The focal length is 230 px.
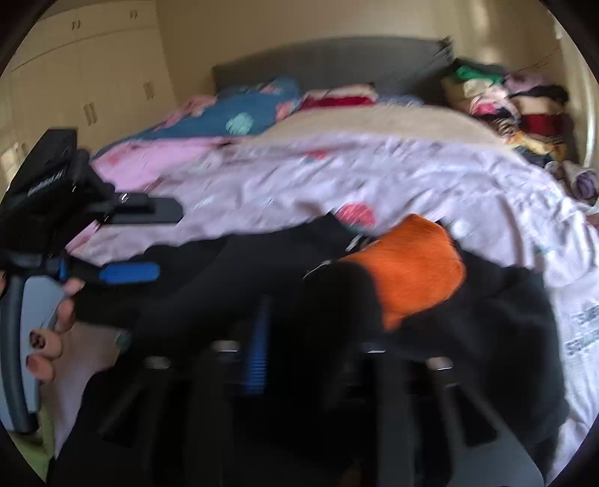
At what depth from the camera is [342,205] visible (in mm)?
312

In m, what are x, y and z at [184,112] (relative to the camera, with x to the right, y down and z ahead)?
(-0.513, -0.604, 0.821)

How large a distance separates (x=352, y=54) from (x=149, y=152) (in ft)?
5.339

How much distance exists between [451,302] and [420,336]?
45 millimetres

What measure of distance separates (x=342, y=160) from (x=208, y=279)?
14.12 inches

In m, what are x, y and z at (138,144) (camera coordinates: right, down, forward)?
(-0.586, -0.374, 0.636)

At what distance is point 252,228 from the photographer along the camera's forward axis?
1.018 ft

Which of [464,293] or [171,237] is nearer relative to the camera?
[464,293]

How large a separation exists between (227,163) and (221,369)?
53.9 cm

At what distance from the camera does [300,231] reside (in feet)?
0.831

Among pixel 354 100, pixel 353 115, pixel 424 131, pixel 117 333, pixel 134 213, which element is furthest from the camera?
pixel 354 100

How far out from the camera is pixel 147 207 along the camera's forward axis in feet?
0.345

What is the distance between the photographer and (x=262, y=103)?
933 mm

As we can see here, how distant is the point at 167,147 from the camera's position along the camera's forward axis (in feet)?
2.252

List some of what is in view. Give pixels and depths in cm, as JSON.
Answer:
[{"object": "grey headboard", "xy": [330, 64], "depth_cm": 138.6}]

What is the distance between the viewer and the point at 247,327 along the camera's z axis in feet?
0.306

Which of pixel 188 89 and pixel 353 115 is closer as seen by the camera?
pixel 353 115

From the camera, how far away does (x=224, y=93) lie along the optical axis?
1433 millimetres
